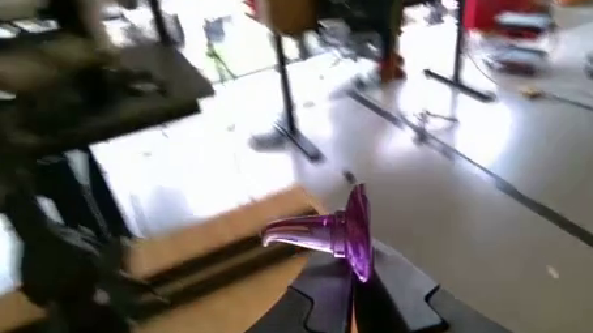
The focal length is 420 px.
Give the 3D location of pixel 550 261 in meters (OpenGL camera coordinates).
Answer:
(1.039, -0.390, -1.666)

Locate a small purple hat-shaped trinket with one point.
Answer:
(335, 237)

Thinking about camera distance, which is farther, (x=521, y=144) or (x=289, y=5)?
(x=521, y=144)

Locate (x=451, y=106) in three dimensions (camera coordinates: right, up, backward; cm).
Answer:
(108.1, 41.8, -292.1)

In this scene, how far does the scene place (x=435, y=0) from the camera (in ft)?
7.921

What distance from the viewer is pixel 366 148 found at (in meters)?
2.611

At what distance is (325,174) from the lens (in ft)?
7.958

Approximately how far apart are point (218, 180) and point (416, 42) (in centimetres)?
229.8

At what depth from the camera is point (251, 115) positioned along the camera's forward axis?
3.213 meters

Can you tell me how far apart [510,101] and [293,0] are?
1698 millimetres

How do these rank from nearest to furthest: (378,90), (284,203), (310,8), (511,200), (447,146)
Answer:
(284,203) < (511,200) < (310,8) < (447,146) < (378,90)

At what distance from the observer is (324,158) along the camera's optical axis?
8.422 feet

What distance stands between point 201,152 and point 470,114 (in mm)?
1800

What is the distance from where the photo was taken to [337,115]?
302.1 cm

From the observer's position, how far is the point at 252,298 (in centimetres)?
62.7

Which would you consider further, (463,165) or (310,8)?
(463,165)

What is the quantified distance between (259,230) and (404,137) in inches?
81.70

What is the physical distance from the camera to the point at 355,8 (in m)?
2.198
